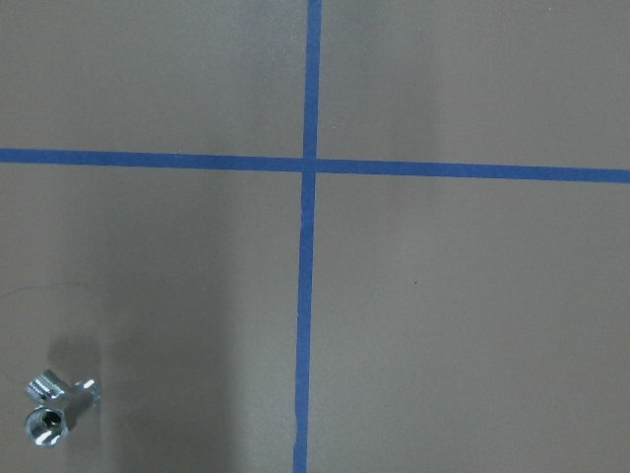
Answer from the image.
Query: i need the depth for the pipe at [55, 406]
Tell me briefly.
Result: Around 27.8 centimeters.
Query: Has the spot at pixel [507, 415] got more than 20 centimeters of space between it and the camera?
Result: yep
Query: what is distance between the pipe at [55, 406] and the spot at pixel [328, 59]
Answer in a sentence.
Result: The distance is about 29.2 centimeters.
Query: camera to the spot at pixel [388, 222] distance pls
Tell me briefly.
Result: 33.4 centimeters from the camera.
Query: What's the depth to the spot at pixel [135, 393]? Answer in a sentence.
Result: It's about 32.9 centimeters away.
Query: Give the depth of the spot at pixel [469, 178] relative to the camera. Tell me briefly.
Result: About 33.6 centimeters.
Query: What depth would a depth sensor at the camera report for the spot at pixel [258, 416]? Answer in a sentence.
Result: I'd say 33.3 centimeters.
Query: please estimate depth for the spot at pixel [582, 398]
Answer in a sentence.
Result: That's 34.4 centimeters.
